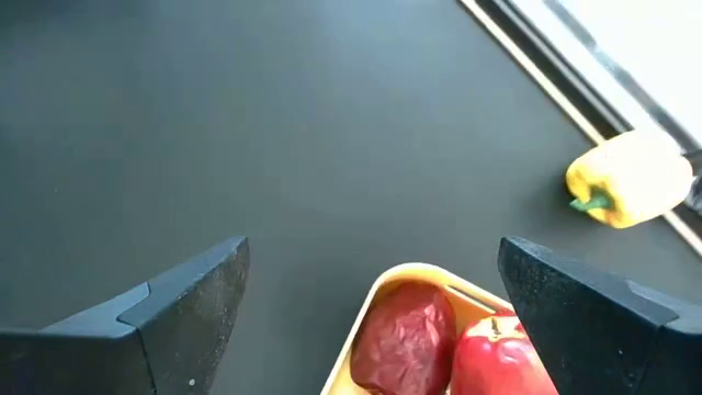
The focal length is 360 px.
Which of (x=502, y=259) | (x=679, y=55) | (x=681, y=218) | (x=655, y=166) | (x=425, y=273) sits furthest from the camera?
(x=679, y=55)

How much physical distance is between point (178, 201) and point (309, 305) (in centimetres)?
15.1

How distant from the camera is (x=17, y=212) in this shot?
1.007ft

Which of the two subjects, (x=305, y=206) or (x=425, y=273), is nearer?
(x=425, y=273)

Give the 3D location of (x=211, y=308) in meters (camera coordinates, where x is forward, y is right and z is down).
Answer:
(0.083, -0.032, 0.026)

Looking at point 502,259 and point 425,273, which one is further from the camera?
point 425,273

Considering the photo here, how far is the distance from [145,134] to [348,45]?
0.716 ft

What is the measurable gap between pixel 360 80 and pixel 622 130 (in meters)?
0.270

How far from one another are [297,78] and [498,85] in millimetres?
210

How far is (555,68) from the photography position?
14.46 inches

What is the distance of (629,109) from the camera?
1.208 feet

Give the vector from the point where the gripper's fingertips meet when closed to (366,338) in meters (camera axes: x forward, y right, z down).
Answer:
(0.127, 0.001, 0.075)

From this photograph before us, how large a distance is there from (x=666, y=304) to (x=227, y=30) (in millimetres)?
402

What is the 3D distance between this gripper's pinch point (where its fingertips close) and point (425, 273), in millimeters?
146

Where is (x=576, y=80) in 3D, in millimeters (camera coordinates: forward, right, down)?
(362, 233, -120)

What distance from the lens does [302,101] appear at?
1.155 feet

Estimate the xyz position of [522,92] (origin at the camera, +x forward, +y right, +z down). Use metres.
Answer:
(0.373, 0.183, -0.111)

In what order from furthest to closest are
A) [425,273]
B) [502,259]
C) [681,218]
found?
[681,218], [425,273], [502,259]

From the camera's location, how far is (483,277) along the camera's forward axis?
1.063 feet

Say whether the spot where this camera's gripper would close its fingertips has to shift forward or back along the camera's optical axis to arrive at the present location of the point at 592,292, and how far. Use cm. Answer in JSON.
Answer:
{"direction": "back", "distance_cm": 3.8}

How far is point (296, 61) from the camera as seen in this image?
36.2 centimetres

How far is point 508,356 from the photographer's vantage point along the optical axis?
0.679 feet

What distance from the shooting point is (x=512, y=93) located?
0.372m

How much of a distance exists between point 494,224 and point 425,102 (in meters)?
0.138

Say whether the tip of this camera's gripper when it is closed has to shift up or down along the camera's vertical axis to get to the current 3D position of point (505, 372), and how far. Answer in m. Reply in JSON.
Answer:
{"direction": "down", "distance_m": 0.081}

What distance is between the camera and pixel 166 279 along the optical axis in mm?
77

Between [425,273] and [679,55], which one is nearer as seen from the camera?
[425,273]
